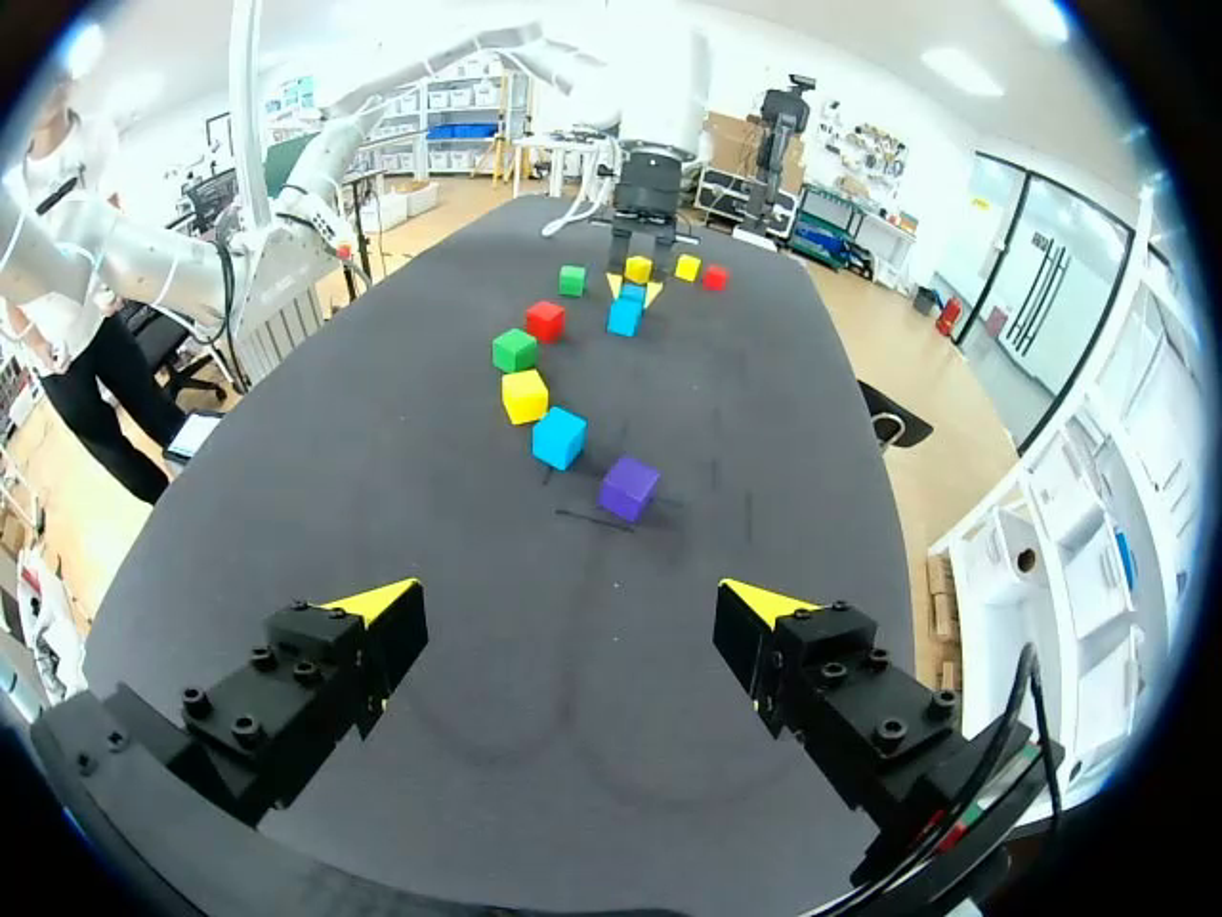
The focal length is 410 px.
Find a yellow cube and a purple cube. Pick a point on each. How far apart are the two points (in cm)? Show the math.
Yellow cube: pixel (524, 392), depth ≈ 31.8 cm
Purple cube: pixel (631, 482), depth ≈ 27.0 cm
Offset across the image ≈ 10.4 cm
Depth offset = 31.8 − 27.0 = 4.8 cm
Total distance = √(offset across the image² + depth offset²) = √(10.4² + 4.8²) = 11.5 cm
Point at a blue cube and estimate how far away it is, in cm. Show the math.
Pixel: (558, 440)
Edges: (545, 463), (570, 413)
Apparent size = √((570 − 545)² + (463 − 413)²) = 56 px
True size ≈ 4.2 cm
Depth = focal length × true size / apparent size = 410 × 4.2 / 56 = 30.8 cm
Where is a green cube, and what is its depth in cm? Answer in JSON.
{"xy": [516, 348], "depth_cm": 36.0}
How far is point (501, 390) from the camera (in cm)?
36.2
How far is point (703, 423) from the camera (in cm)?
35.7
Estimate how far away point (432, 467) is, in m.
0.298
